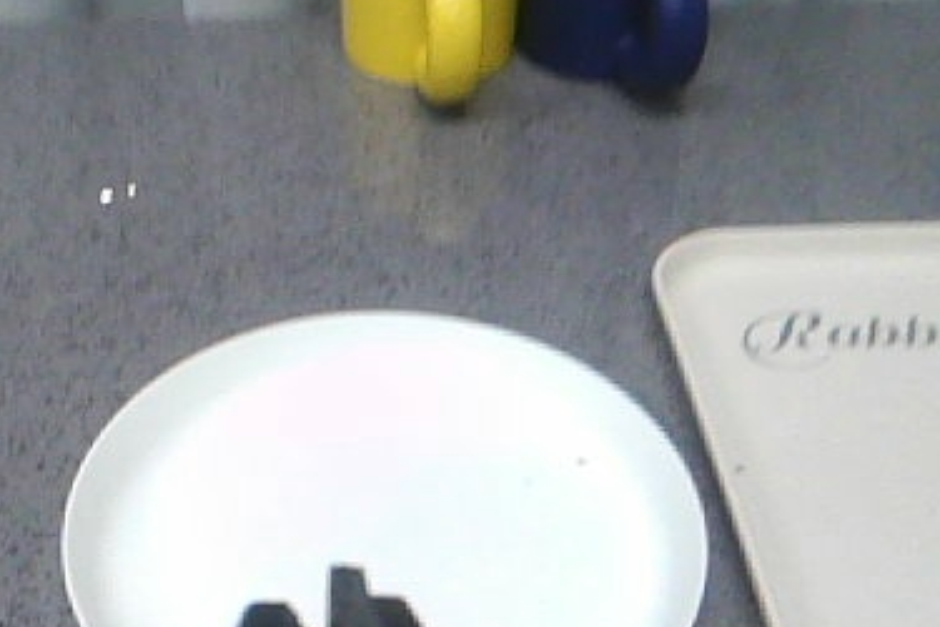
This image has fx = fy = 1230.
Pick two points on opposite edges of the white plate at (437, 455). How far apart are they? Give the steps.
Actual size ≈ 18.5 cm
Opposite edges: (71, 497), (705, 558)
Size in pixels = √((705 - 71)² + (558 - 497)²) = 637 px
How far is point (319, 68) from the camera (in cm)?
61.7
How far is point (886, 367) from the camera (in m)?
0.422
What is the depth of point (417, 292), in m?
0.474
